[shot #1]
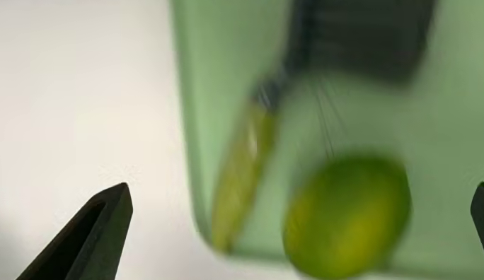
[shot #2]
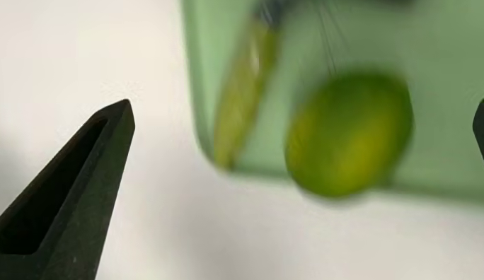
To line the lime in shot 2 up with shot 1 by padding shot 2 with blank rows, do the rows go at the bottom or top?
top

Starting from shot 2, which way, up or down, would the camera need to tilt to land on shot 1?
up

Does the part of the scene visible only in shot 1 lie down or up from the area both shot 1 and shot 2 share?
up

